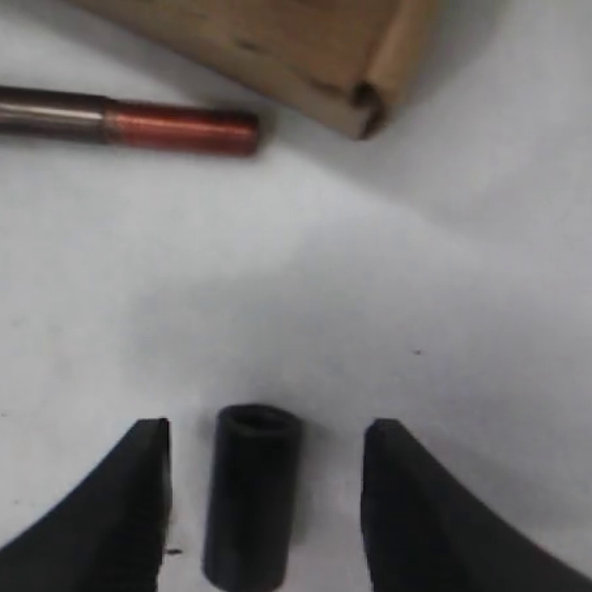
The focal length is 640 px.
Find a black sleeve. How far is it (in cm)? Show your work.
Location: (250, 502)
Edges: (209, 495), (294, 505)
Size in pixels = sqrt((294 - 209)**2 + (505 - 495)**2) = 86 px
True size ~ 1.8 cm
Depth = focal length * true size / size in pixels = 640 * 1.8 / 86 = 13.4 cm
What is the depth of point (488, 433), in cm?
13.7
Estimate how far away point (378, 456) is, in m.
0.107
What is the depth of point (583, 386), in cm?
13.3
